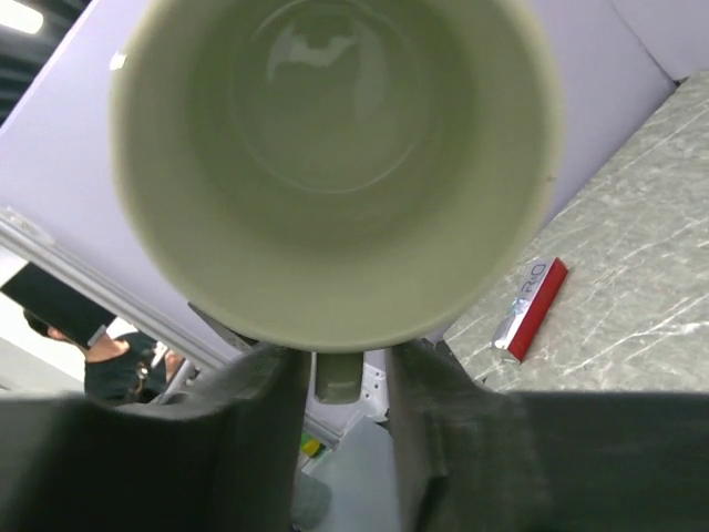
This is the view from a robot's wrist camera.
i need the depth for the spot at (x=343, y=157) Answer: 14.1 centimeters
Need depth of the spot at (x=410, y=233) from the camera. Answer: 12.8 centimeters
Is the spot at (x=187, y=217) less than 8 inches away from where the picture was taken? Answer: yes
